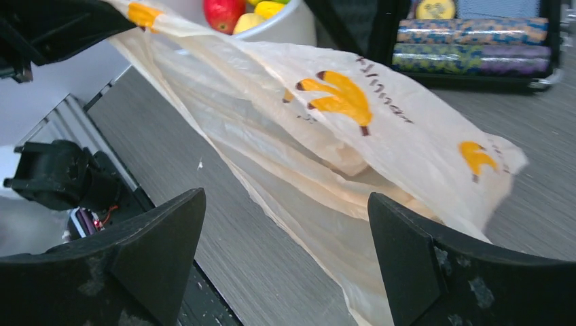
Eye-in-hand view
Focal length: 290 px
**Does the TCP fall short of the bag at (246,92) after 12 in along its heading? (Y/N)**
N

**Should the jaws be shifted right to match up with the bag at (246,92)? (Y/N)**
N

